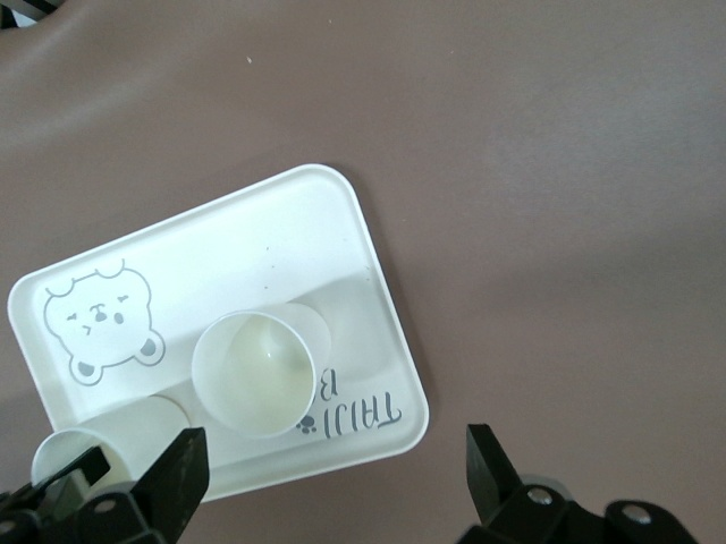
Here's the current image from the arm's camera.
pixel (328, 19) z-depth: 30.8 centimeters
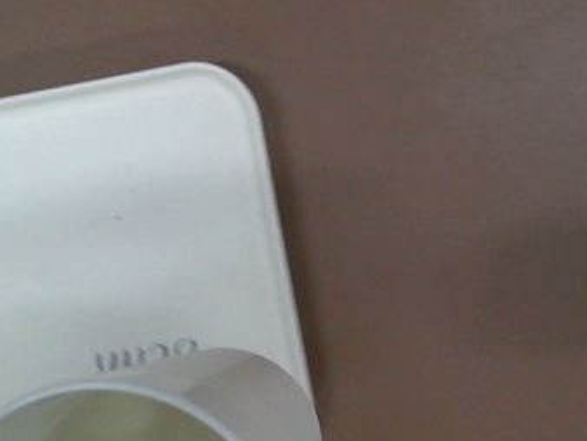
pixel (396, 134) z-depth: 35.4 centimeters
